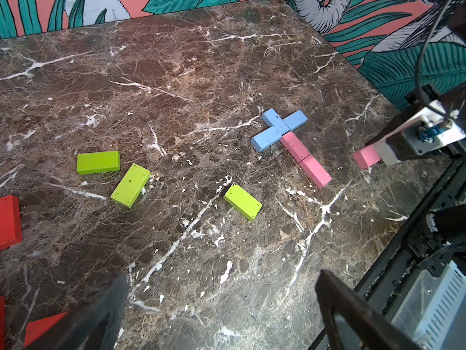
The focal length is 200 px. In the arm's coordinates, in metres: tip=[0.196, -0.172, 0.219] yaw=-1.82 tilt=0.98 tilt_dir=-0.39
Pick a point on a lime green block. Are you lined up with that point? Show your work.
Lime green block: at (125, 193)
Where the gripper would land, going straight down: (190, 282)
Offset right in the image ≈ -0.106 m
Offset up in the image ≈ 0.111 m
Image right, in the arm's axes = (cos(yaw), sin(yaw)) = (cos(-1.82), sin(-1.82)) = (-0.247, -0.969)
Image up, in the arm's axes = (-sin(yaw), cos(yaw)) = (0.969, -0.247)
Move = offset right × image right + offset up × image up = -0.106 × (-0.247, -0.969) + 0.111 × (0.969, -0.247) = (0.134, 0.075) m
Goal = tip + move = (0.196, -0.172) + (0.134, 0.075) = (0.330, -0.097) m
Length of the move = √(0.134² + 0.075²) = 0.154 m
Lined up (within 0.02 m)? 0.154 ≥ 0.02, so no
